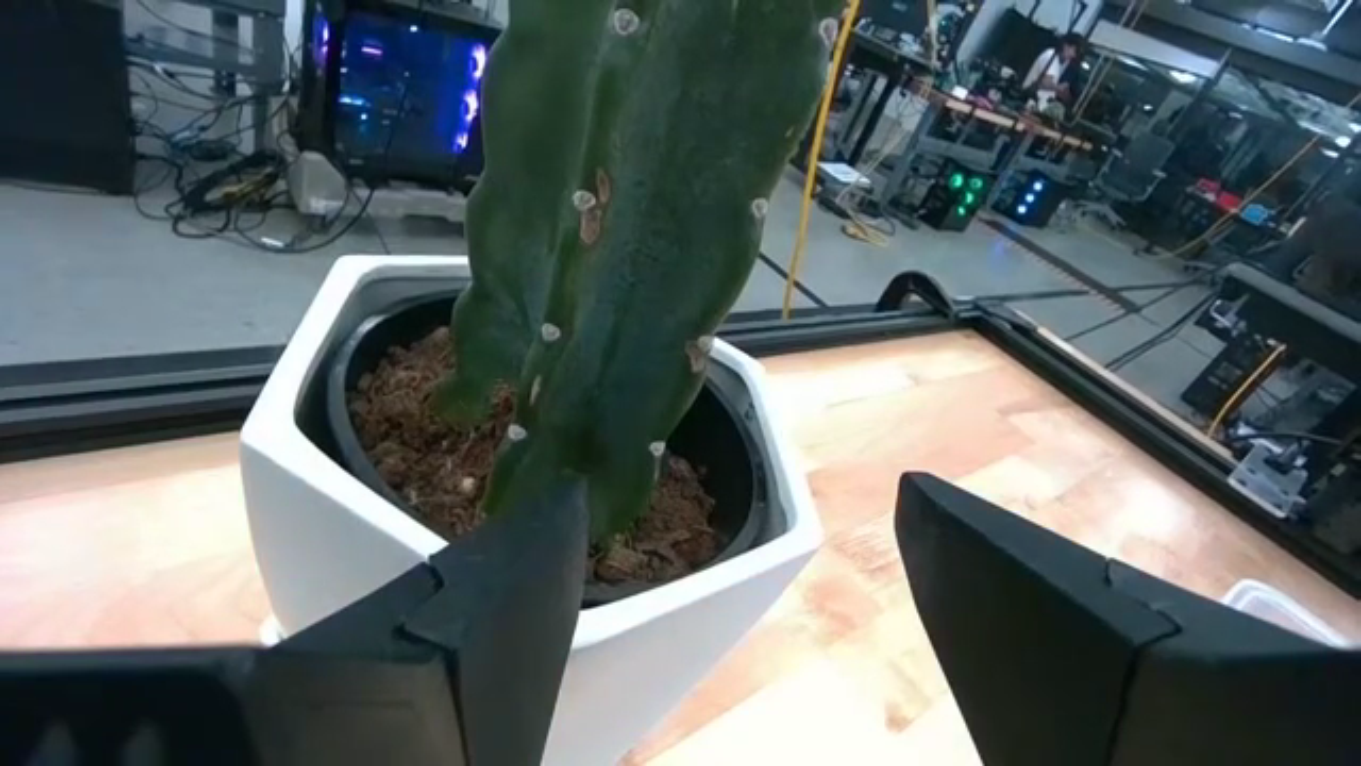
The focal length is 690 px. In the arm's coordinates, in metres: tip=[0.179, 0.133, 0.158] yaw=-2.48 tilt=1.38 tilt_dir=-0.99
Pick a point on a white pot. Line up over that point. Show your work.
White pot: at (660, 652)
Spot straight below the gripper: below the image
Offset right in the image: about 0.005 m
Offset up in the image: about 0.016 m
Image right, in the arm's axes = (cos(yaw), sin(yaw)) = (cos(-2.48), sin(-2.48)) = (-0.789, -0.614)
Image up, in the arm's axes = (-sin(yaw), cos(yaw)) = (0.614, -0.789)
Move = offset right * image right + offset up * image up = 0.005 * (-0.789, -0.614) + 0.016 * (0.614, -0.789) = (0.006, -0.016) m
New position = tip + move = (0.179, 0.133) + (0.006, -0.016) = (0.185, 0.117) m
Distance to move = sqrt(0.006^2 + (-0.016)^2) = 0.017 m
Lined up already (within 0.02 m)? 0.017 < 0.02, so yes
